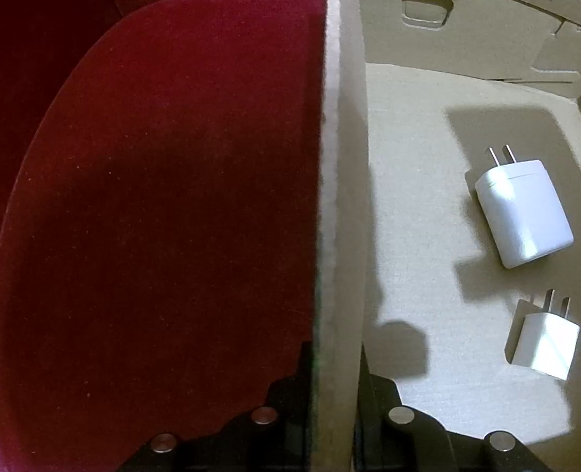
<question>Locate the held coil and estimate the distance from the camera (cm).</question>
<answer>I'd need a view that shows the held coil, and this one doesn't.</answer>
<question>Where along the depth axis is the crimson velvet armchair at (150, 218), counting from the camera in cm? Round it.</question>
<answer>approximately 18 cm</answer>
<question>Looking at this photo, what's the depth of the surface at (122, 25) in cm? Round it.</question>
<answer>approximately 27 cm</answer>
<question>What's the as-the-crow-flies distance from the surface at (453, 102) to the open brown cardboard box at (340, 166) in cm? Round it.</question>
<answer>approximately 17 cm</answer>
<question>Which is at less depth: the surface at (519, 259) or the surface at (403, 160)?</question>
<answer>the surface at (519, 259)</answer>
